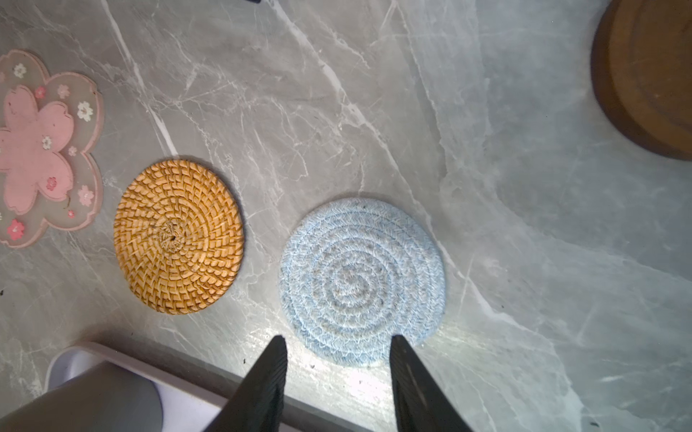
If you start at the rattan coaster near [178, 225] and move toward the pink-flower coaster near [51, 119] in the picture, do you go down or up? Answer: up
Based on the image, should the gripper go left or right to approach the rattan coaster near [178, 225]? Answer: left
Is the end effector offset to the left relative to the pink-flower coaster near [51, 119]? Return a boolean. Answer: false
